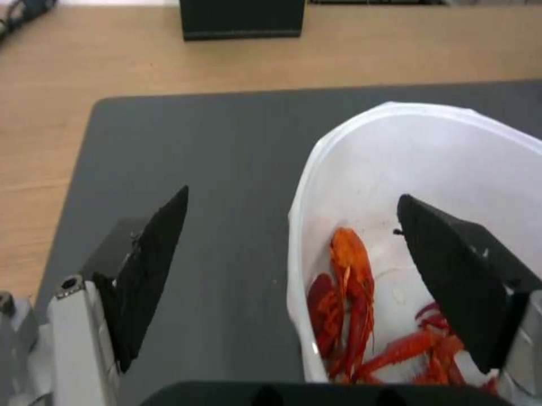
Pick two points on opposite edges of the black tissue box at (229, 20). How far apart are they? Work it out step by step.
True size ~ 20.2 cm
Opposite edges: (182, 20), (302, 20)
Size in the image = 302 - 182 = 120 px
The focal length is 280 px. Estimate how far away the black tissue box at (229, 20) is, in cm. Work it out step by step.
Depth = focal length * true size / size in the image = 280 * 20.2 / 120 = 47.1 cm
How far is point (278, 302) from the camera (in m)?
0.234
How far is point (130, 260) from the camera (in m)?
0.085
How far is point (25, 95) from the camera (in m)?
0.360
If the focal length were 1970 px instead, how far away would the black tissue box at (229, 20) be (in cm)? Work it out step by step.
Depth = focal length * true size / size in the image = 1970 * 20.2 / 120 = 331.6 cm
